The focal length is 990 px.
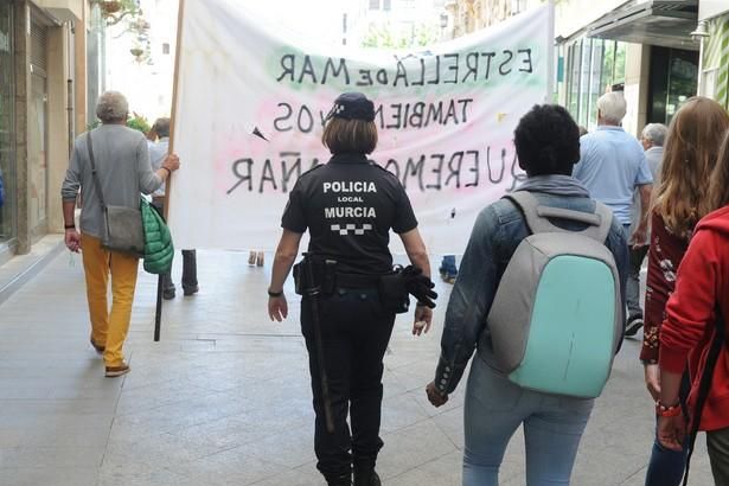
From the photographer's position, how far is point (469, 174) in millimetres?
5863

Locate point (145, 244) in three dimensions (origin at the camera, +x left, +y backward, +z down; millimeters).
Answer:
(1507, -6729, 12)

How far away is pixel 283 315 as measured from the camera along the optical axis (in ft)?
15.5

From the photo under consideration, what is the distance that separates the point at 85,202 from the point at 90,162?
10.9 inches

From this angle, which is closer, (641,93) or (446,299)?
(446,299)

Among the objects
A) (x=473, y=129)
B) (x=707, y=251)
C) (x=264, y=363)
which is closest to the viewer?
(x=707, y=251)

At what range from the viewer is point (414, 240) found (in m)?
4.56

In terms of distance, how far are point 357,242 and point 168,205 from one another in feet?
5.62

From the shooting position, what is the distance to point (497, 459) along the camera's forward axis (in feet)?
11.7

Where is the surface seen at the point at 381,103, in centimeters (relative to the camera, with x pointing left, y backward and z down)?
(-10, -580, -82)

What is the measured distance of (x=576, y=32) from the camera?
2262 centimetres

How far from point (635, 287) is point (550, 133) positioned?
18.0 feet

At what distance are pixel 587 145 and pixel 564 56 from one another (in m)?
18.4

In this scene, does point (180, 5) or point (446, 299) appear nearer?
point (180, 5)

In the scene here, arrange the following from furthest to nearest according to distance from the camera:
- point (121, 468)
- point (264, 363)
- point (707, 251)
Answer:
point (264, 363), point (121, 468), point (707, 251)

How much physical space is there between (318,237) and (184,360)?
331 centimetres

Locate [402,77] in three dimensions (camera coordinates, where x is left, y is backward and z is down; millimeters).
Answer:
(-222, -5816, -972)

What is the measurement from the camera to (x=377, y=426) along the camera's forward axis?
464 centimetres

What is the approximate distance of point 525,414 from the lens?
346 cm

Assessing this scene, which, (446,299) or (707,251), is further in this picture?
(446,299)

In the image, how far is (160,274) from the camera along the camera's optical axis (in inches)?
258

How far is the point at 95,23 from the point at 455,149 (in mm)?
16996

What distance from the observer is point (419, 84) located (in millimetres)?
5836
